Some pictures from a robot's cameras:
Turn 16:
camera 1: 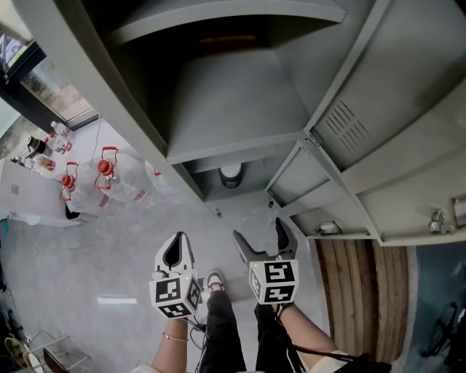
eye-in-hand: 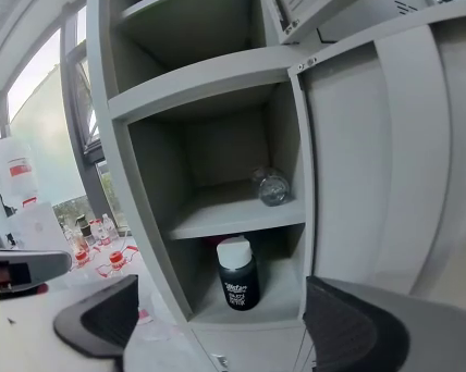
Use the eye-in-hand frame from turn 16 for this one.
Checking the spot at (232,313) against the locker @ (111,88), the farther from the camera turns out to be the spot at (232,313).
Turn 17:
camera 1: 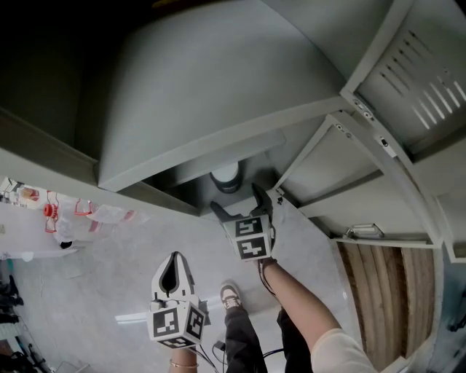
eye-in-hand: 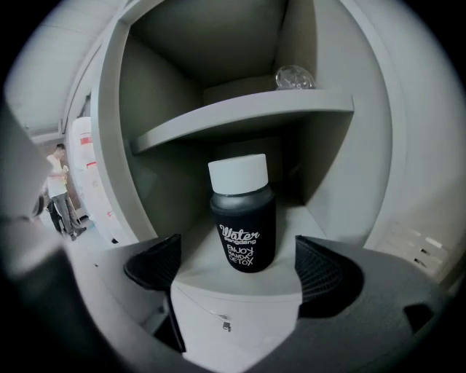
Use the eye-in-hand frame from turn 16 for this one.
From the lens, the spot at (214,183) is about 625 mm away.
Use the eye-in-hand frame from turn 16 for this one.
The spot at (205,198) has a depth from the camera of 466 mm.
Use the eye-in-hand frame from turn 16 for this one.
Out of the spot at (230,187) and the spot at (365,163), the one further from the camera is the spot at (230,187).
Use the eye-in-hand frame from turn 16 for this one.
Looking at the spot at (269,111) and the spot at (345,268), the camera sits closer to the spot at (345,268).
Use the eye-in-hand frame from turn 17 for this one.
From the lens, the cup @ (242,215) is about 103 mm away.
